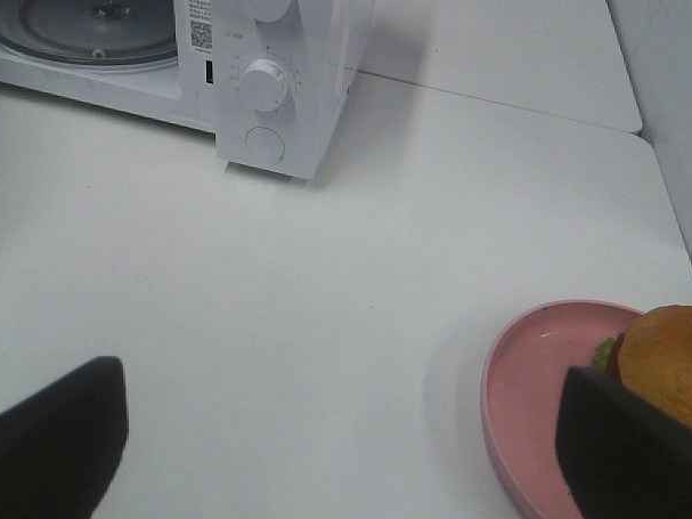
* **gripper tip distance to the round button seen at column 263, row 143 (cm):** 36
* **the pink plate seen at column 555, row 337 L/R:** right
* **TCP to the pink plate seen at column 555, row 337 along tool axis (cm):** 26
